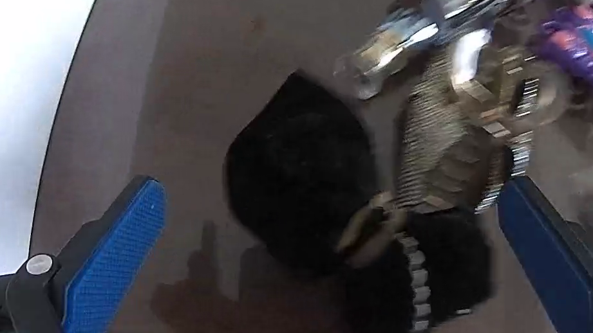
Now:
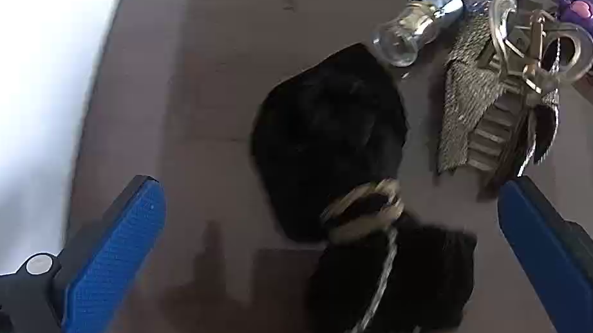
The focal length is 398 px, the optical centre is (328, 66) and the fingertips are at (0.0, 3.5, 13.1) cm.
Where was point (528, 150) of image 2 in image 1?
[490, 188]
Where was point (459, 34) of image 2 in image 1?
[428, 63]
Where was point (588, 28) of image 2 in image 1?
[566, 62]
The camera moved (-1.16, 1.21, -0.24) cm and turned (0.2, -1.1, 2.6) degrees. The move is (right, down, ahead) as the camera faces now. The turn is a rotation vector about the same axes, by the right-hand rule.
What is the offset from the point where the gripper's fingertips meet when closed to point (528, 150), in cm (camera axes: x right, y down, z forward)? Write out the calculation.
Match in image 1: (490, 188)
Lens distortion: significant, but it mostly cancels in the depth
Without the rotation = (490, 188) rotated by (-0.2, 1.1, -2.6) degrees = (505, 183)
Parallax in y = 183 - 150 = 33 px
Pixels from centre = 183 - 66 = 117 px
Depth = (focal length × move down - pixels from centre × move ahead) / parallax = (398 × 1.21 - 117 × (-0.24)) / 33 = (481.58 - (-28.08)) / 33 = 509.66 / 33 = 15.4 cm
Right of the camera ≈ 8.6 cm
Down from the camera ≈ 3.6 cm
Offset = (right, down, depth) - fingertips = (8.6, 3.6, 15.4) - (0.0, 3.5, 13.1) = (8.6, 0.1, 2.3) cm
Between the fingers? no
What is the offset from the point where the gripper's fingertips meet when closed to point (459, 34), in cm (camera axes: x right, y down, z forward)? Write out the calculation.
Match in image 1: (428, 63)
Lens distortion: small
Without the rotation = (428, 63) rotated by (-0.2, 1.1, -2.6) degrees = (436, 60)
Parallax in y = 60 - 34 = 26 px
Pixels from centre = 60 - 66 = -6 px
Depth = (focal length × move down - pixels from centre × move ahead) / parallax = (398 × 1.21 - (-6) × (-0.24)) / 26 = (481.58 - 1.44) / 26 = 480.14 / 26 = 18.5 cm
Right of the camera ≈ 6.4 cm
Down from the camera ≈ -1.6 cm
Offset = (right, down, depth) - fingertips = (6.4, -1.6, 18.5) - (0.0, 3.5, 13.1) = (6.4, -5.1, 5.4) cm
Between the fingers? no
